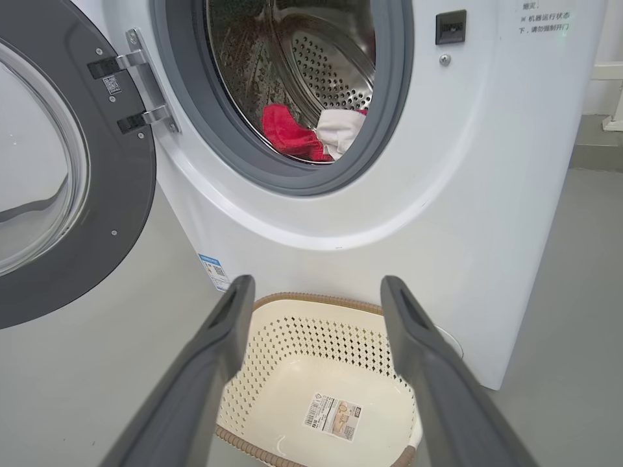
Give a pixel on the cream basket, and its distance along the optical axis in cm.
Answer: (320, 389), 50.6 cm
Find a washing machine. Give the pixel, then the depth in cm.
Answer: (477, 194), 28.3 cm
